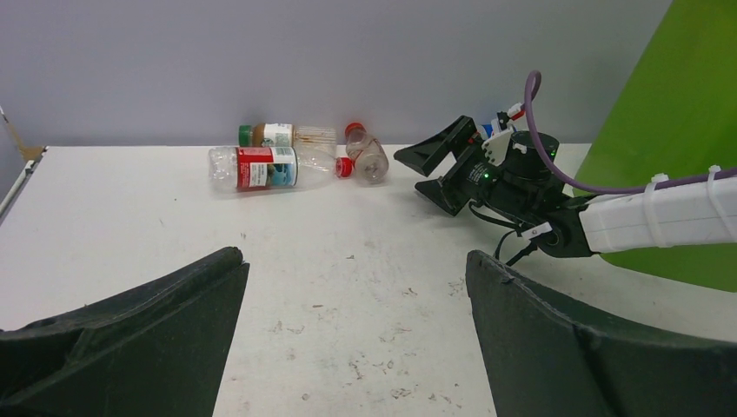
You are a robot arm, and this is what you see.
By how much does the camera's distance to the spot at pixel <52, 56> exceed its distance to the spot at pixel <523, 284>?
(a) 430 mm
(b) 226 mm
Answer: (a)
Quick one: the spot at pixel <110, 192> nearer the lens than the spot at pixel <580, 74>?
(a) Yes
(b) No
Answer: (a)
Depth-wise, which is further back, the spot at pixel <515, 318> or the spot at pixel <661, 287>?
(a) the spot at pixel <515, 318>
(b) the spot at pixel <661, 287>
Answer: (b)
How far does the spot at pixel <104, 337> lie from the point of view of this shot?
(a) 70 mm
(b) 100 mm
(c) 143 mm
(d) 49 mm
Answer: (a)
